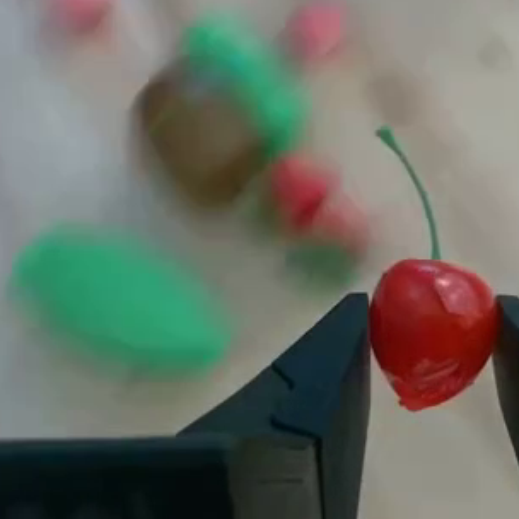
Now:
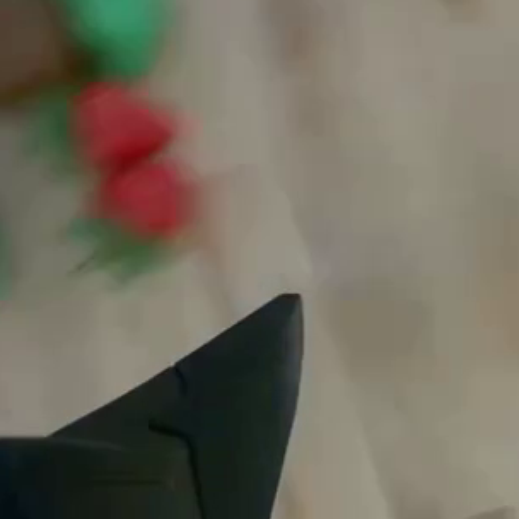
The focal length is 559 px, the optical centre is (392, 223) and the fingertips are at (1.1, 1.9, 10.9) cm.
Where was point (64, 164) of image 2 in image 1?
[264, 232]
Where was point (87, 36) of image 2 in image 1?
[261, 129]
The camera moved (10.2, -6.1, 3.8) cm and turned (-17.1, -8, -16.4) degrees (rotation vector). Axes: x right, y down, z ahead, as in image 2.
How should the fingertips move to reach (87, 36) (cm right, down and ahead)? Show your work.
In image 1: (261, 129)
Lens distortion: small
Without the rotation = (261, 129) rotated by (17.1, 8, 16.4) degrees = (391, -78)
Disparity in x = 391 - 87 = 304 px
Pixels from centre = 391 - 392 = -1 px
Depth = (focal length * move right - pixels from centre * move ahead) / disparity = (559 * 10.2 - (-1) * 3.8) / 304 = (5701.8 - (-3.8)) / 304 = 5705.6 / 304 = 18.8 cm
Right of the camera = (x - centre x) * depth / focal length = (87 - 392) * 18.8 / 559 = -10.3 cm
Down from the camera = (y - centre y) * depth / focal length = (36 - 223) * 18.8 / 559 = -6.3 cm
From the fingertips = (right, down, depth) - fingertips = (-10.3, -6.3, 18.8) - (1.1, 1.9, 10.9) = (-11.4, -8.2, 7.9) cm
Between the fingers? no
